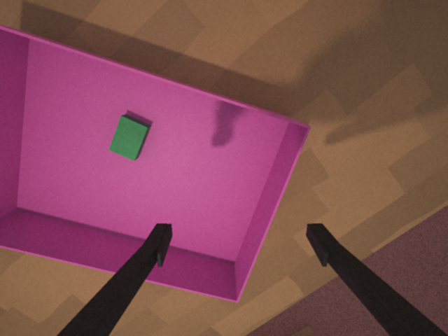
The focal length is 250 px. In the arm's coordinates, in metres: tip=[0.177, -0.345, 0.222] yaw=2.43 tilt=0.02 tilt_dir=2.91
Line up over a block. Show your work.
Block: pixel (130, 137)
Where the gripper would land: (230, 169)
Gap right in the picture: about -0.103 m
Gap up in the picture: about 0.040 m
Picture right, in the arm's axes = (cos(yaw), sin(yaw)) = (cos(2.43), sin(2.43)) = (-0.757, 0.653)
Picture up, in the arm's axes = (-sin(yaw), cos(yaw)) = (-0.653, -0.757)
Move = gap right * picture right + gap up * picture up = -0.103 * (-0.757, 0.653) + 0.040 * (-0.653, -0.757) = (0.052, -0.098) m
Goal = tip + move = (0.177, -0.345) + (0.052, -0.098) = (0.229, -0.443) m
Distance to move = sqrt(0.052^2 + (-0.098)^2) = 0.111 m
Lined up before moving (within 0.02 m)? 0.111 >= 0.02, so no
